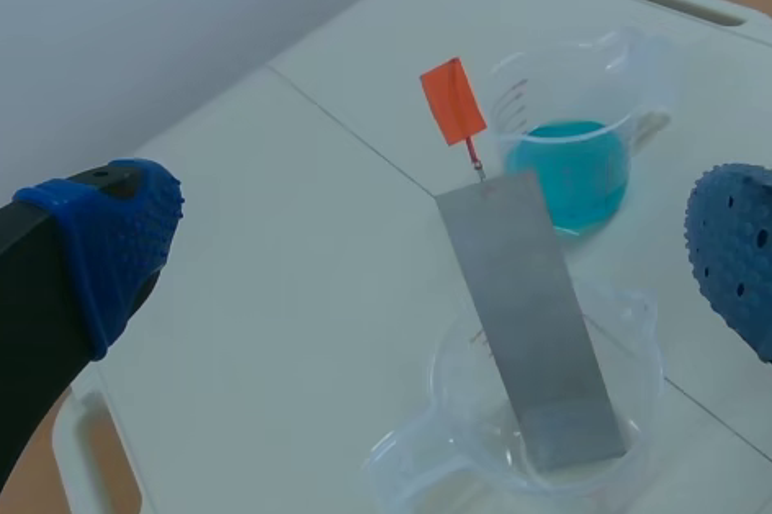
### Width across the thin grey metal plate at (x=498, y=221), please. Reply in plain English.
Roughly 4.3 cm.

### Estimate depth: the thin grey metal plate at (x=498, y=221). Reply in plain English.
Roughly 27.9 cm.

